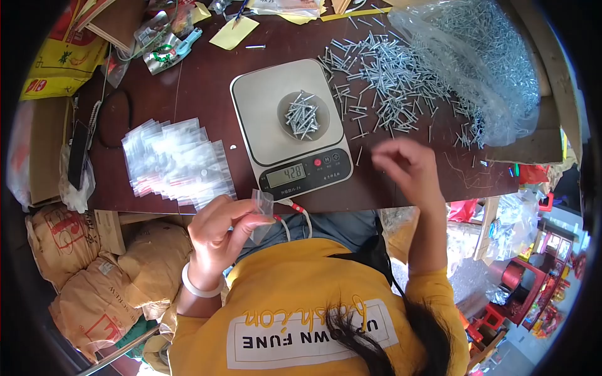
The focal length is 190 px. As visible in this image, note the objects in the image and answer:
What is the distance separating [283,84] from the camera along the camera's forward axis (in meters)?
0.254

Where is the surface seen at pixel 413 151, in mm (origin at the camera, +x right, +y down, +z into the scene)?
(142, -44, 212)

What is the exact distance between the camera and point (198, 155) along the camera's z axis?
0.931 ft

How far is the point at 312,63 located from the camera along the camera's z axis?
0.248m

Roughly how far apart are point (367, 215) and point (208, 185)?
31.0 cm

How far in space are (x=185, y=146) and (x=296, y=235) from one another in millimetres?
253

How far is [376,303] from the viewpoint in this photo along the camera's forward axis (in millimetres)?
200

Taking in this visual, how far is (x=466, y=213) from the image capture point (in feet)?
2.230

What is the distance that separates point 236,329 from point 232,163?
0.243 metres

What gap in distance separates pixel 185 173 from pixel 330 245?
28.6 cm

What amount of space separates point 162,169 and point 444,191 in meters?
0.593

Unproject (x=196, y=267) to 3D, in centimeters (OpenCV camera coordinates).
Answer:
(-13.8, 10.6, 21.1)

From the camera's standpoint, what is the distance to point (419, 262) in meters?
0.291

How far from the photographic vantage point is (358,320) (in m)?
0.186

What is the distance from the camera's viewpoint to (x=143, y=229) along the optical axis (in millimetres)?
563

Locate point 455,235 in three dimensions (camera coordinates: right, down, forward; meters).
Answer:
(0.948, 0.300, 0.876)

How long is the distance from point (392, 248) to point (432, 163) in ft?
1.579

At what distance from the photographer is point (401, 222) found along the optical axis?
25.66 inches
